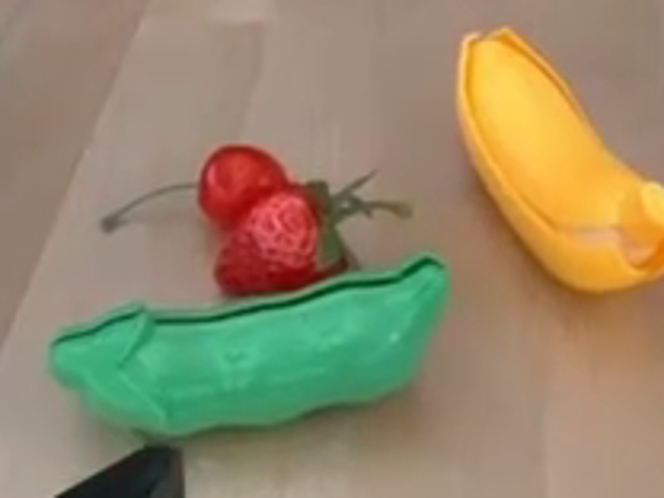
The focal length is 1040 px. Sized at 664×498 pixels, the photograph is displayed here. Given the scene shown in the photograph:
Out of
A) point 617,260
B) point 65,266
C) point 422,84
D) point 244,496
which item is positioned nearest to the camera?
point 244,496

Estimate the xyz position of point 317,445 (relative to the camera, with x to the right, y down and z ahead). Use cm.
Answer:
(-0.3, 4.6, 24.0)

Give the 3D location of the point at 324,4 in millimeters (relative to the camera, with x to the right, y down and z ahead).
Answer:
(-3, -88, 385)

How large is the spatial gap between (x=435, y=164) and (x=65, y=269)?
0.114m

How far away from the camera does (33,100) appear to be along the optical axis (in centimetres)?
34.2

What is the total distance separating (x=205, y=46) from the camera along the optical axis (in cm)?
36.4

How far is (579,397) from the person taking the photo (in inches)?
9.85

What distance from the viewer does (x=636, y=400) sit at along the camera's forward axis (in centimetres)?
25.0

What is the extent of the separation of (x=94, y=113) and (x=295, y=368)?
5.64 inches

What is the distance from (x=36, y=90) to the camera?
1.139 ft

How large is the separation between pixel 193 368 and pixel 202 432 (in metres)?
0.023

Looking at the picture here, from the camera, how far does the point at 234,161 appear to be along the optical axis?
285mm

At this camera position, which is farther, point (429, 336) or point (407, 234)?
point (407, 234)

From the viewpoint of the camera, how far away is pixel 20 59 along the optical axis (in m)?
0.360

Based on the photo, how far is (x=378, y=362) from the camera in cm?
23.5

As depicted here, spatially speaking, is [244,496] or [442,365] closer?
[244,496]

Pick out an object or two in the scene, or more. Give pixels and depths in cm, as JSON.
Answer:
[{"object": "strawberry", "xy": [256, 225], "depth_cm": 26.3}, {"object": "yellow banana", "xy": [566, 164], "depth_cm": 26.7}]
